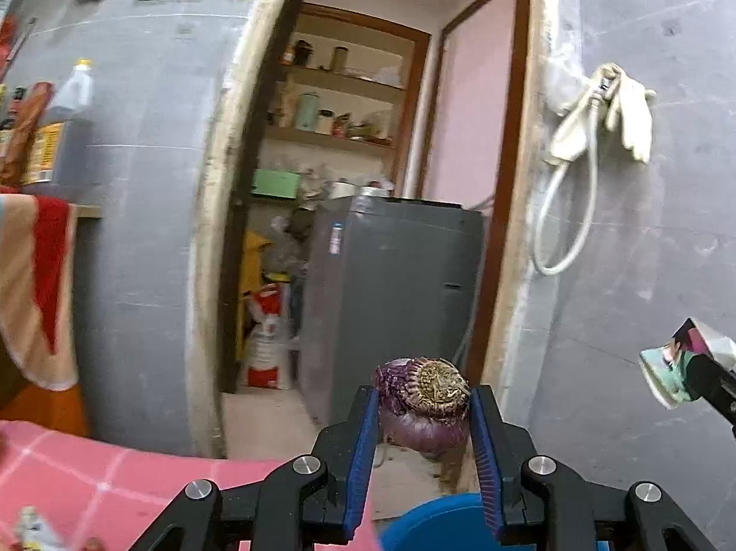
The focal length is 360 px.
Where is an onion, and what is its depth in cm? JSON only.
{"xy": [423, 394], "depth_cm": 12.5}
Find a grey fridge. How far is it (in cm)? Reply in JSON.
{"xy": [394, 266], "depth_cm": 114.4}
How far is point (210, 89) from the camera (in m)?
0.514
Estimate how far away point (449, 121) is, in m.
1.643
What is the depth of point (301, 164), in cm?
182.1
